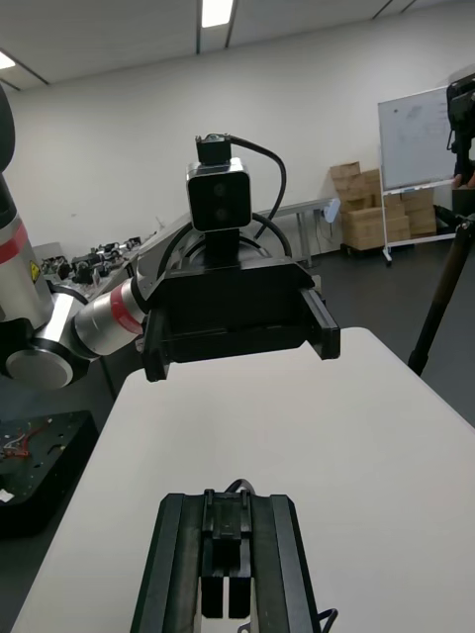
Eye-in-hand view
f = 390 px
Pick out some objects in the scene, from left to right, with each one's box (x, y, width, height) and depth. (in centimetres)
1. black tray: [0, 411, 98, 127]; 185.0 cm
2. ceiling light: [202, 0, 32, 28]; 336.4 cm
3. brown cardboard box: [330, 162, 31, 18]; 431.7 cm
4. brown cardboard box: [332, 174, 35, 18]; 436.5 cm
5. brown cardboard box: [342, 209, 42, 41]; 437.2 cm
6. brown cardboard box: [361, 169, 19, 19]; 431.6 cm
7. whiteboard: [378, 87, 77, 103]; 372.7 cm
8. brown cardboard box: [384, 194, 18, 15]; 422.9 cm
9. brown cardboard box: [386, 216, 25, 26]; 432.0 cm
10. brown cardboard box: [403, 199, 30, 14]; 430.1 cm
11. black tripod: [408, 214, 67, 162]; 95.1 cm
12. brown cardboard box: [408, 207, 28, 29]; 436.3 cm

